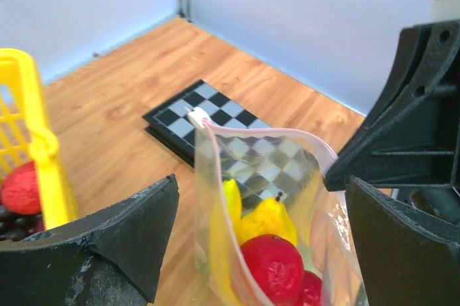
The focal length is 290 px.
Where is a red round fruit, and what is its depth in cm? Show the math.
Pixel: (19, 195)
Opposite edges: (15, 169), (22, 214)
Size in pixels = sqrt((22 - 15)**2 + (214 - 169)**2) = 46 px
True size ~ 5.8 cm
Depth = focal length * true size / size in pixels = 290 * 5.8 / 46 = 36.6 cm
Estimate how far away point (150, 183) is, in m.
0.498
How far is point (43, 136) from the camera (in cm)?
24.2
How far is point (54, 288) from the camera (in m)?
0.061
